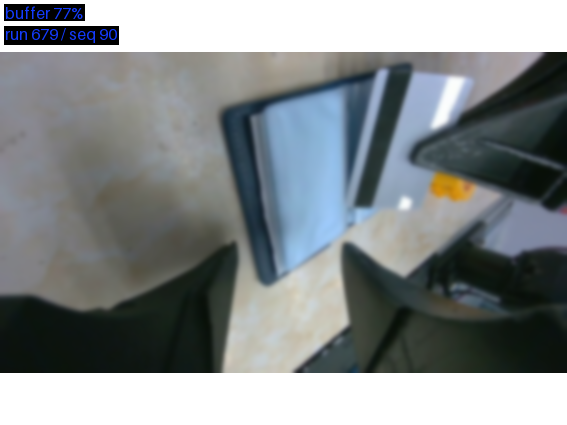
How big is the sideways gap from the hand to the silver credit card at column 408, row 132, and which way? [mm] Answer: 70 millimeters right.
